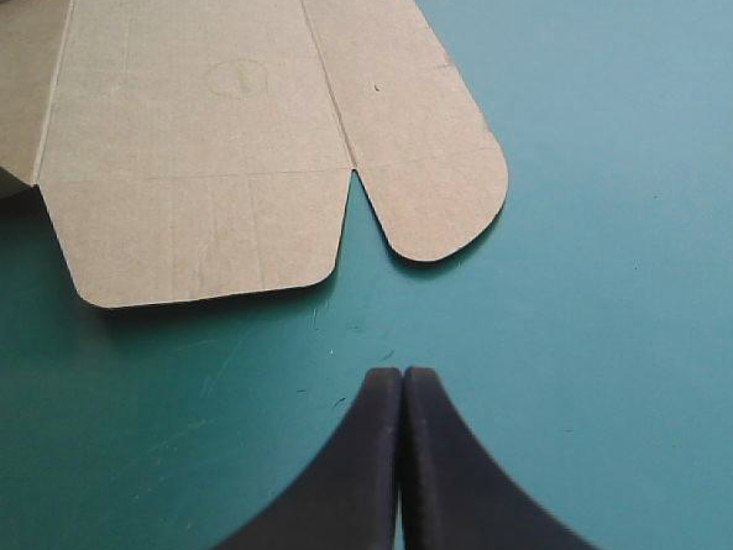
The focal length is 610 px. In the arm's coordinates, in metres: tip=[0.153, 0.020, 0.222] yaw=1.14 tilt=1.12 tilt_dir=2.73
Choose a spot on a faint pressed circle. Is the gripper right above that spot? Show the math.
Faint pressed circle: at (235, 76)
Going straight down, the gripper lands: below the picture
Gap right in the picture ≈ -0.127 m
Gap up in the picture ≈ 0.342 m
Picture right, in the arm's axes = (cos(yaw), sin(yaw)) = (cos(1.14), sin(1.14)) = (0.418, 0.909)
Picture up, in the arm's axes = (-sin(yaw), cos(yaw)) = (-0.909, 0.418)
Move = gap right * picture right + gap up * picture up = -0.127 * (0.418, 0.909) + 0.342 * (-0.909, 0.418) = (-0.364, 0.028) m
Target = tip + move = (0.153, 0.020) + (-0.364, 0.028) = (-0.211, 0.048) m
Length of the move = sqrt((-0.364)^2 + 0.028^2) = 0.365 m
Lined up (within 0.02 m)? 0.365 >= 0.02, so no
